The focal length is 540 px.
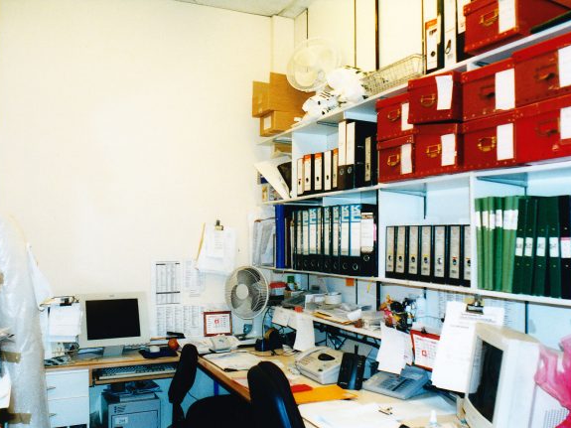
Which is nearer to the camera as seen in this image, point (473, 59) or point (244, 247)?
point (473, 59)

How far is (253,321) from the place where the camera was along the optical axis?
3852 millimetres

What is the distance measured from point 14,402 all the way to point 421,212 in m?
2.09

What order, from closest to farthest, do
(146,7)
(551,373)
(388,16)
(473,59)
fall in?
(551,373)
(473,59)
(388,16)
(146,7)

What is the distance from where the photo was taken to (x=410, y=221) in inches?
104

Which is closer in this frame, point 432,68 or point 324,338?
point 432,68

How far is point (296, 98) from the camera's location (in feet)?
12.1

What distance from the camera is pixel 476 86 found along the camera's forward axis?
2.00 m

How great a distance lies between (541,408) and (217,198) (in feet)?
8.72

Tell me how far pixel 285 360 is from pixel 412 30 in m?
1.97

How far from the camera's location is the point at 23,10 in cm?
334

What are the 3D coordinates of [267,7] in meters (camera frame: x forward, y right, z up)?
(3.89, -0.13, 1.50)

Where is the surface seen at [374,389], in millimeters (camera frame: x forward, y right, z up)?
(2456, 409, -805)

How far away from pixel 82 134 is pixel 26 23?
2.47ft

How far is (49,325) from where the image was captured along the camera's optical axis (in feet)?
10.2

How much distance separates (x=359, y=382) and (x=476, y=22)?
5.36ft

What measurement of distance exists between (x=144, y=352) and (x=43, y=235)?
0.97 meters

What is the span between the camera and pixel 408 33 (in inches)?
114

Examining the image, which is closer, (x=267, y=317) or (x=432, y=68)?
(x=432, y=68)

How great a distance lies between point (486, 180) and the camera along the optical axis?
204cm

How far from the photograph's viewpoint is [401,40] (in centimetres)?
297

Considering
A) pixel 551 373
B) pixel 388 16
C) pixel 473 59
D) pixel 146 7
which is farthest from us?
pixel 146 7

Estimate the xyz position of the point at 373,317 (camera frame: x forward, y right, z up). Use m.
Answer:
(2.76, 0.46, -0.53)
